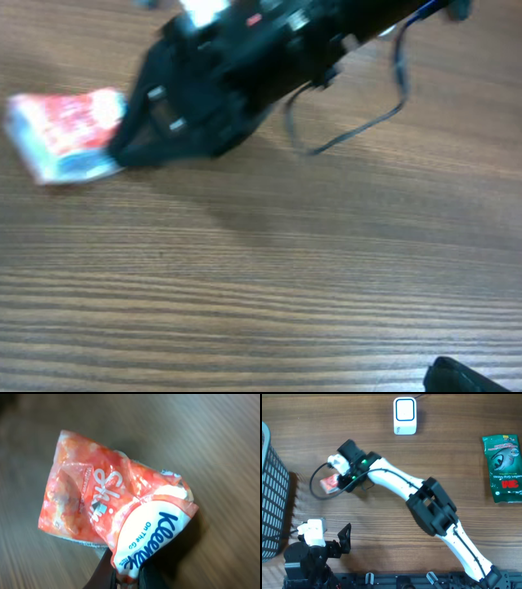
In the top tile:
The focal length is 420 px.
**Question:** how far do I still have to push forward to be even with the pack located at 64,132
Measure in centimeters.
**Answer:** Around 18.5 centimeters.

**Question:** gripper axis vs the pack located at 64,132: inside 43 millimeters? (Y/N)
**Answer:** N.

